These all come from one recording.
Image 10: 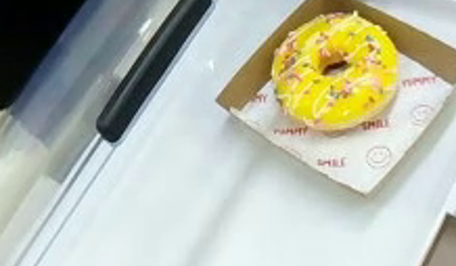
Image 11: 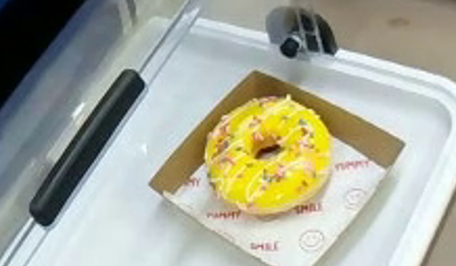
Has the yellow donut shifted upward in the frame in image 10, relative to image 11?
Yes
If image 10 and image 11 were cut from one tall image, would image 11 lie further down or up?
Up
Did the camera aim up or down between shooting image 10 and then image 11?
Up
